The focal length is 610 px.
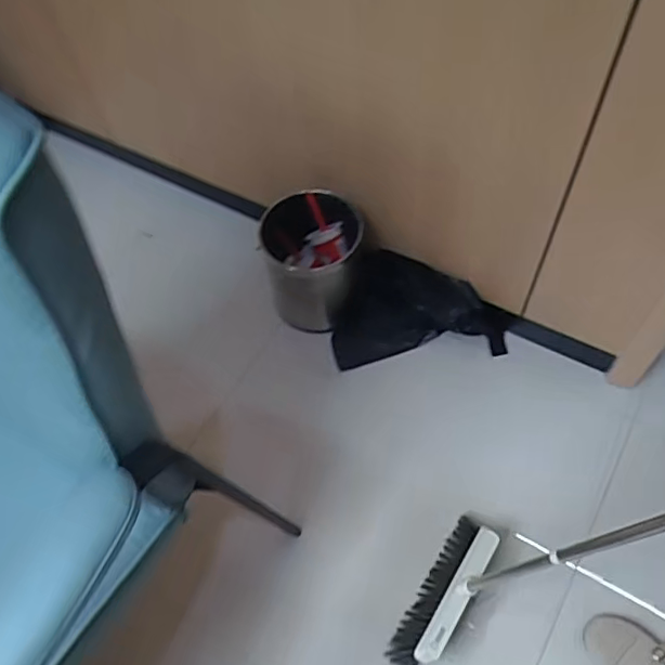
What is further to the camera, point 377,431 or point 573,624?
point 377,431

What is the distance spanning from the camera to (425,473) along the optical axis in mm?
1393

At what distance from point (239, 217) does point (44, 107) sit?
0.77 meters

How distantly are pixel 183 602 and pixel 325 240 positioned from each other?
840mm

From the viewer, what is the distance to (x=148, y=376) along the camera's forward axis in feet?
4.68

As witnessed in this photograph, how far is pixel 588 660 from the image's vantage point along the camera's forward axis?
3.726ft

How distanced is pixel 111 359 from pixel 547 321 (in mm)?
1087

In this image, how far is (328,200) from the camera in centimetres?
144.4

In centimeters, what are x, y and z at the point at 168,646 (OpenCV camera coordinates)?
(-31.5, 60.2, 117.3)

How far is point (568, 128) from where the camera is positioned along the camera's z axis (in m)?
1.29

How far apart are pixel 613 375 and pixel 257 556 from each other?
0.90m

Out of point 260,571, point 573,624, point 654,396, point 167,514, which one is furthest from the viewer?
point 654,396

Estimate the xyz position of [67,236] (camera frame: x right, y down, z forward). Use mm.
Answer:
(-204, -74, 471)

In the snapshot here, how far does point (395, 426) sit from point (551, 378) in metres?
0.39

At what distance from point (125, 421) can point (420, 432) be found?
93.1 cm

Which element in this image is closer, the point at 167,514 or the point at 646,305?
the point at 167,514

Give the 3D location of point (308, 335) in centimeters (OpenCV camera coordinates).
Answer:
(-6.2, 0.7, 155.9)

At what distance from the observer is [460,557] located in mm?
1160

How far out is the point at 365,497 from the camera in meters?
1.37

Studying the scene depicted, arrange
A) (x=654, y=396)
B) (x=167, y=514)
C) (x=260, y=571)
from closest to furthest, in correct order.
(x=167, y=514) → (x=260, y=571) → (x=654, y=396)

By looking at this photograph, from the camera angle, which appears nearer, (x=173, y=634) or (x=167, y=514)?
(x=167, y=514)

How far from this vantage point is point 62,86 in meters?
1.83

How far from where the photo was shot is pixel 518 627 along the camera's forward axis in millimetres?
1157
